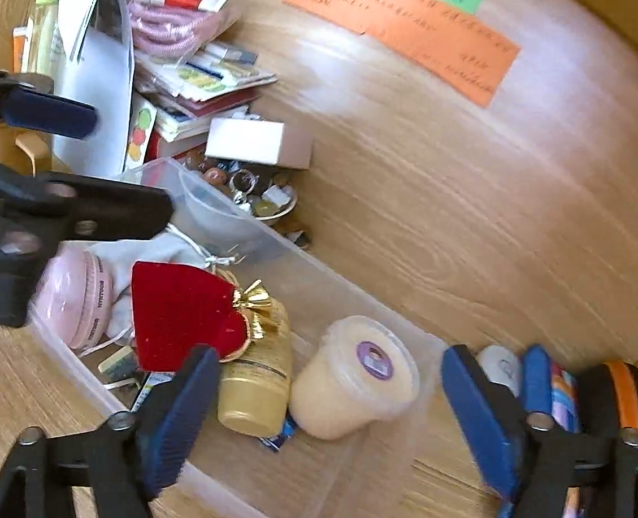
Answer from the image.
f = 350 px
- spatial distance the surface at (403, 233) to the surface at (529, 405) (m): 0.204
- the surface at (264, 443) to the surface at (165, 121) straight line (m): 0.246
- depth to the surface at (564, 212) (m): 0.252
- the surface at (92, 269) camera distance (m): 0.168
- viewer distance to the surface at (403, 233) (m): 0.327
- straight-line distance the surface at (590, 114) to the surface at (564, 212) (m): 0.091
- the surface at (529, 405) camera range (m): 0.252
